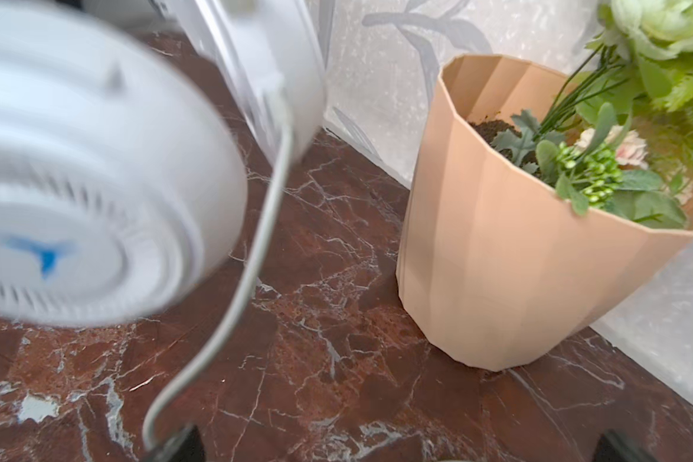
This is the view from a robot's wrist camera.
Question: The gripper tips — how far from the peach flower pot @ 511,272? [centimetres] Digits only.
Answer: 16.7

Question: Where along the depth axis is the white headphones @ 43,174, counting from the camera? [centimetres] Digits only.
Answer: 9.4

Question: Is the white headphones @ 43,174 rightward of where the gripper currently is?
Answer: No.

